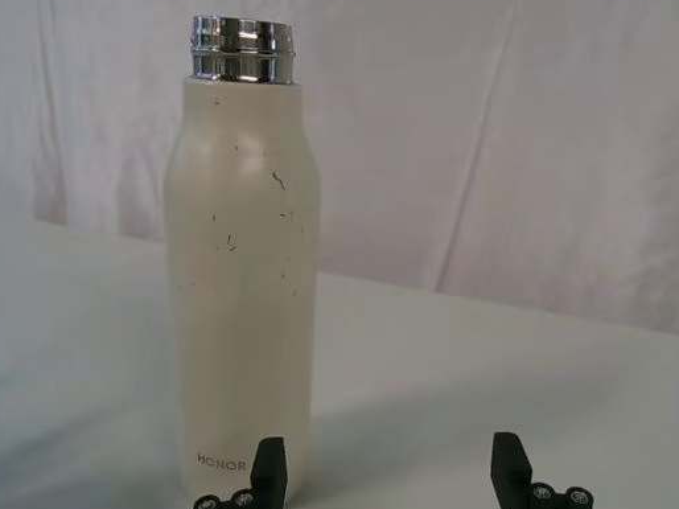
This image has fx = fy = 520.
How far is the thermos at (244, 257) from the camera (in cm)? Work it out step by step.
Actual span ≈ 6.0 cm
Edge pixels: (168, 257), (316, 257)
Span in the image = 316 − 168 = 148 px
Depth = focal length × actual span ÷ span in the image = 520 × 6.0 ÷ 148 = 21.1 cm
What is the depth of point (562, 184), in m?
0.521
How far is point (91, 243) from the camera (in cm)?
59.9
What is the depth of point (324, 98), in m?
0.548
